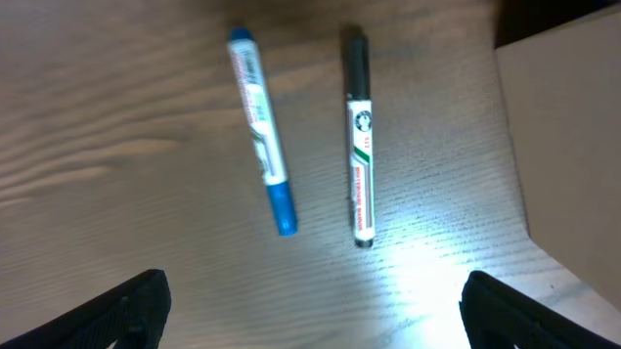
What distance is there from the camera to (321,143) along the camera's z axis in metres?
0.219

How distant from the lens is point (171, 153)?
0.760 feet

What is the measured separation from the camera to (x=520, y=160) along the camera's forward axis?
7.95 inches

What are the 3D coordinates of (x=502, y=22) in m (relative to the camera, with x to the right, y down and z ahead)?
(0.116, -0.092, 0.191)

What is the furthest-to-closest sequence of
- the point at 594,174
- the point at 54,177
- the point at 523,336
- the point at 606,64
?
the point at 54,177 > the point at 594,174 > the point at 606,64 > the point at 523,336

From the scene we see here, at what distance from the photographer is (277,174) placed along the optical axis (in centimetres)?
21.3

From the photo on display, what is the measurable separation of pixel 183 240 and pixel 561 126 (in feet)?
0.829

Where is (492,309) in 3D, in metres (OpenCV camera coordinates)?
(0.046, 0.034, 0.078)

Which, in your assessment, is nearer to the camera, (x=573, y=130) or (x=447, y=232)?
(x=573, y=130)

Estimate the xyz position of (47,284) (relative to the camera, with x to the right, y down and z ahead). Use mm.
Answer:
(-227, 95, 272)

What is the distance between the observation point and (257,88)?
0.657 feet

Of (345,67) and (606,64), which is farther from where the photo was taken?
(345,67)

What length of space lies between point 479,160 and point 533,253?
0.081 meters

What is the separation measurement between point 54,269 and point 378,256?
10.65 inches

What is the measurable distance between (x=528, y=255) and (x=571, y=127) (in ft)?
0.386

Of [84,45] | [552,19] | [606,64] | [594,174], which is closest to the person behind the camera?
[606,64]

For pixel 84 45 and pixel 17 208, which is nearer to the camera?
pixel 84 45

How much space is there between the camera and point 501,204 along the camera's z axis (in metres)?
0.217

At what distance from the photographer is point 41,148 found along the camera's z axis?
241 mm

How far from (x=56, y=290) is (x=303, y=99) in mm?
270

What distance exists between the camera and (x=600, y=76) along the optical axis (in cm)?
12.0

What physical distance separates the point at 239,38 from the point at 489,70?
0.516ft

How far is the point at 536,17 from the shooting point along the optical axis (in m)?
0.188
